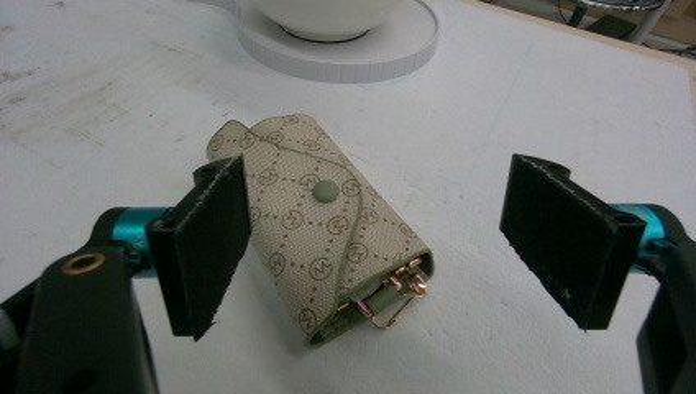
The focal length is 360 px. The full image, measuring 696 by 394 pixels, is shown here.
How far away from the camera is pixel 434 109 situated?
0.792ft

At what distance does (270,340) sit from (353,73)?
186 millimetres

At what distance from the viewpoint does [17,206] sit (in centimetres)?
16.6

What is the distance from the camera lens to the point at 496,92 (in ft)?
0.855

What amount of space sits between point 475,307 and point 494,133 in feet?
0.412

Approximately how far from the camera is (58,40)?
268 mm

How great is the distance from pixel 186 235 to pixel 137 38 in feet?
0.902

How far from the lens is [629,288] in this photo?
0.522 feet

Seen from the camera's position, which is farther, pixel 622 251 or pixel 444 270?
pixel 444 270

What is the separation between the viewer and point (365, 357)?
0.131 meters

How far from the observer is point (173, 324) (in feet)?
0.247

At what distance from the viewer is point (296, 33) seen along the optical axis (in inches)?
10.26

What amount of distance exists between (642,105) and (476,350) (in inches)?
9.78

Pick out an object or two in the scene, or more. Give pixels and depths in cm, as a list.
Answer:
- beige patterned key pouch (315, 219): 13.2 cm

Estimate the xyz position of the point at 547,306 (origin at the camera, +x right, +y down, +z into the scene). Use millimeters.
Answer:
(85, 46, 150)

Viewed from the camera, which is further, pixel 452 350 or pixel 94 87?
pixel 94 87

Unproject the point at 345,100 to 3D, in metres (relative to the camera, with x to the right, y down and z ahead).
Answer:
(-0.001, -0.064, 0.239)

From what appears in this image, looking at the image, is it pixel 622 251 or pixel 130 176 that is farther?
pixel 130 176
